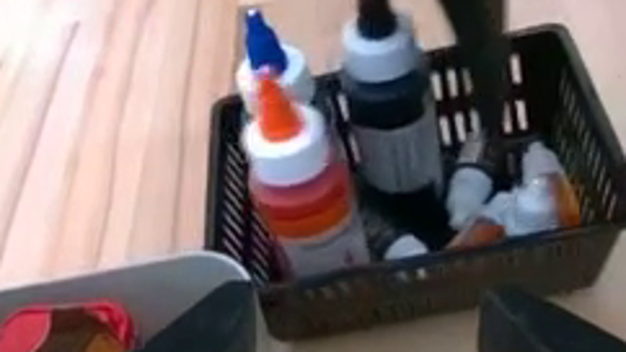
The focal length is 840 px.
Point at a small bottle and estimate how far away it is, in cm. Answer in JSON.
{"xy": [303, 198], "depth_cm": 28.6}
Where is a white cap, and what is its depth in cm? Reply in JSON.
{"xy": [534, 216], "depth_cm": 30.6}
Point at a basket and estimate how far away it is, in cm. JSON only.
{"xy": [397, 291], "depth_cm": 30.9}
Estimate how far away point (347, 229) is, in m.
0.303
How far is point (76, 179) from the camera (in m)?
0.447
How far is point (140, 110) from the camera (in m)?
0.473
